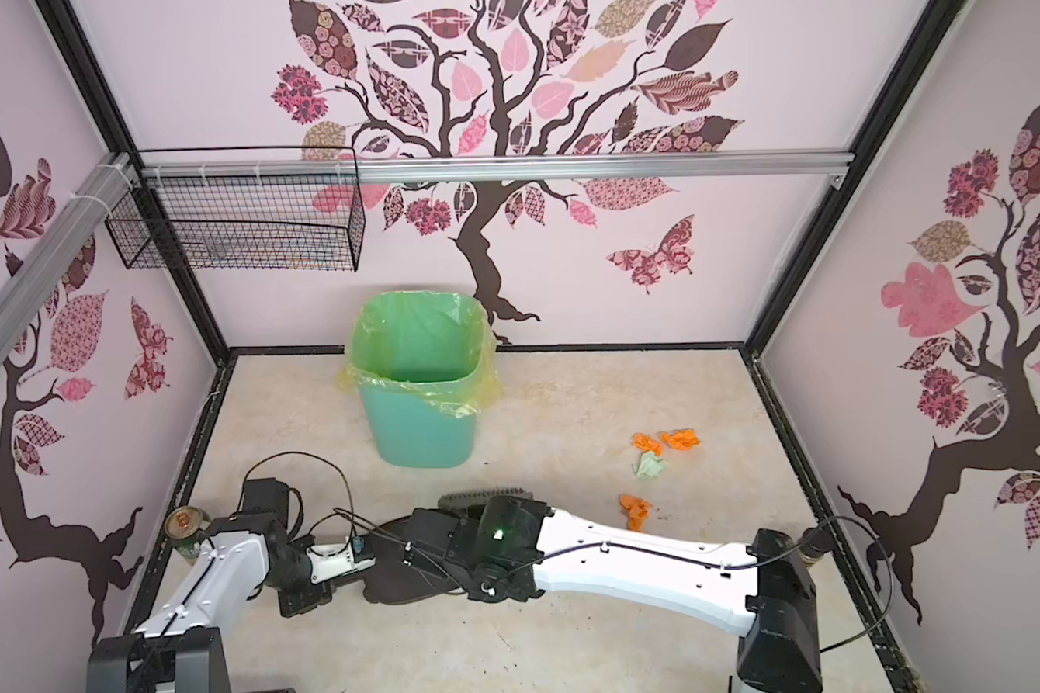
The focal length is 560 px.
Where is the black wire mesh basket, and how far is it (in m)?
(192, 207), 0.954 m
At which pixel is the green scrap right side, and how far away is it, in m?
(650, 465), 1.032 m
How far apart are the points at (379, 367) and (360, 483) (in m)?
0.21
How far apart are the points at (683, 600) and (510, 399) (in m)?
0.72
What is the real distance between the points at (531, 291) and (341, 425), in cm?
48.0
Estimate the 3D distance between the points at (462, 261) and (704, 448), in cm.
58.9
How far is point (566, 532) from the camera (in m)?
0.51
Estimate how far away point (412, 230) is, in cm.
105.9
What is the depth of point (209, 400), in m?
1.21
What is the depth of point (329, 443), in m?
1.08
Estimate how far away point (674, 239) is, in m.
1.09
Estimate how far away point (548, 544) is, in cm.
49.9
